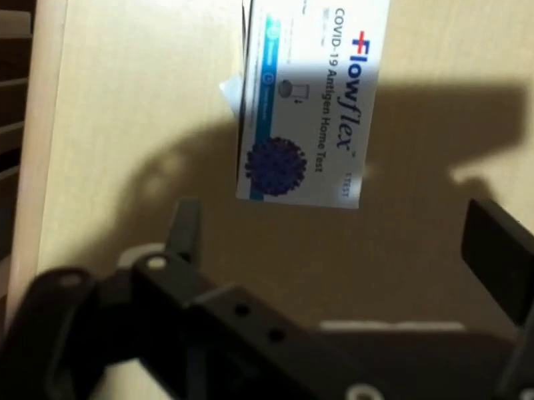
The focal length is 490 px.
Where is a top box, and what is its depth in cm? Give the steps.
Pixel: (312, 86)
Edge pixels: (244, 75), (375, 89)
Span in pixels = √((375 − 244)² + (89 − 75)²) = 132 px
Physical span ≈ 8.8 cm
Depth = focal length × physical span ÷ span in pixels = 490 × 8.8 ÷ 132 = 32.7 cm
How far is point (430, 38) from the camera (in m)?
0.317
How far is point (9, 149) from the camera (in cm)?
48.9
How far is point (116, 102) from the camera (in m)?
0.338
